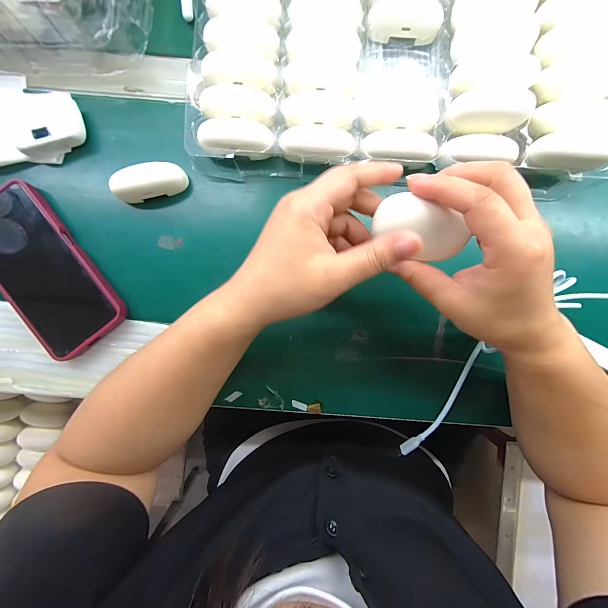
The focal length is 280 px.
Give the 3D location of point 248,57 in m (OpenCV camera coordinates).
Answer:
(-0.051, -0.225, 0.261)

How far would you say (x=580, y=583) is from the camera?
204mm

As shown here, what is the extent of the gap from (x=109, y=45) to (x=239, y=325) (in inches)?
11.71

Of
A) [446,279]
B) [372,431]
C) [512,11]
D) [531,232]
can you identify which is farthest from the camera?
[372,431]

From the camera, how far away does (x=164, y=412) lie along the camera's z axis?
0.213 metres

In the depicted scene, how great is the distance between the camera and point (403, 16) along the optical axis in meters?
0.265

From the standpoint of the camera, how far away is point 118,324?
0.913 ft

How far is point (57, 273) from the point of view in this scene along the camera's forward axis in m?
0.400

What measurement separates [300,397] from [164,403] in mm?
128

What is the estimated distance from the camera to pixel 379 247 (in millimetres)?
167

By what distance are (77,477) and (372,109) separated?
0.388 m

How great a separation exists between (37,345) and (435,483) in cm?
51.4

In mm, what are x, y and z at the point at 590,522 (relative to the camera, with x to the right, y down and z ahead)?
(224, 171, 223)

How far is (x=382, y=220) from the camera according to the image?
191 mm

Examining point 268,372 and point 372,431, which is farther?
point 372,431

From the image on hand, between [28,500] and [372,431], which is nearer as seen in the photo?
[28,500]

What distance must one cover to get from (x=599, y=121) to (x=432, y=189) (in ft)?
0.699

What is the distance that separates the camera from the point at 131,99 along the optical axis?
277 millimetres

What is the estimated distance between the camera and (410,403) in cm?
28.4

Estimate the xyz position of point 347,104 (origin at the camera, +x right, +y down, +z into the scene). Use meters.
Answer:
(0.040, -0.184, 0.262)

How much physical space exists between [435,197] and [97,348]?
32.4 cm

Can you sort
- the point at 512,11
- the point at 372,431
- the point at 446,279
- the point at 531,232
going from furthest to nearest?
the point at 372,431
the point at 512,11
the point at 446,279
the point at 531,232
